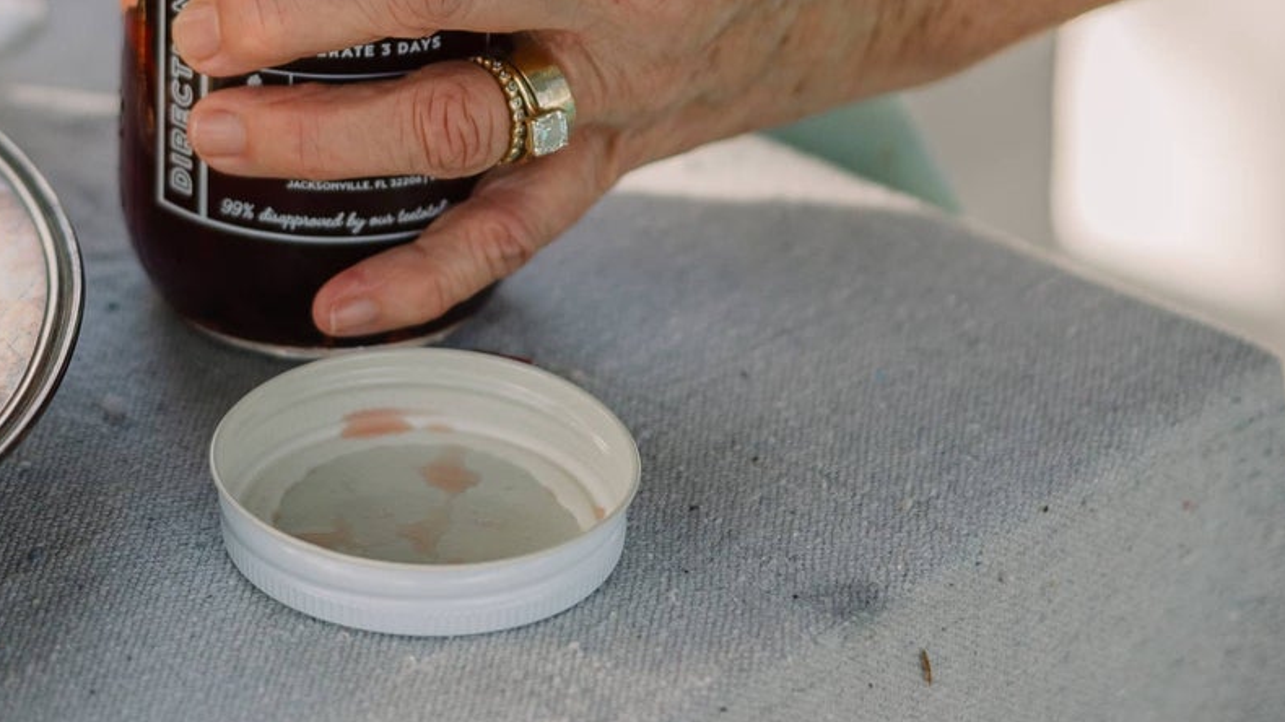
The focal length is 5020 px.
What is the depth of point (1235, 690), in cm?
91.7
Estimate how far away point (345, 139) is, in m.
0.884
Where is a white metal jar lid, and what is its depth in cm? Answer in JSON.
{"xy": [423, 491], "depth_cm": 87.9}
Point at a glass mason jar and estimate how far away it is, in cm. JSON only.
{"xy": [163, 174], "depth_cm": 91.0}
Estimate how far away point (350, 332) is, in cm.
90.6
